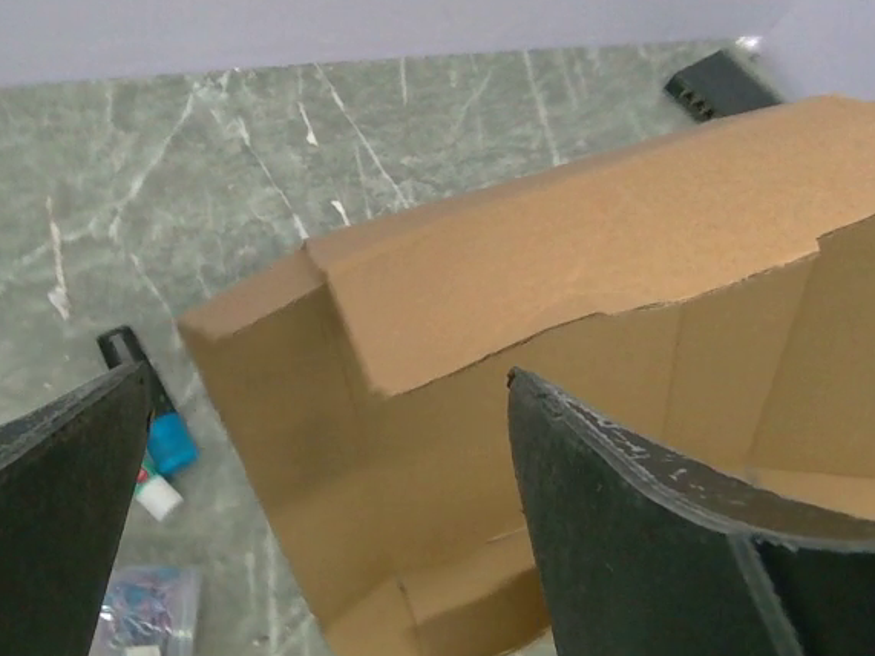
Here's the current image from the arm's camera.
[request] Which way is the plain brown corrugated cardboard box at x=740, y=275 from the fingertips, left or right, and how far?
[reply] From here, 0.104 metres to the right.
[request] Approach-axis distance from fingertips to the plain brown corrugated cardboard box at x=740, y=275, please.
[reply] The plain brown corrugated cardboard box at x=740, y=275: 0.032 metres.
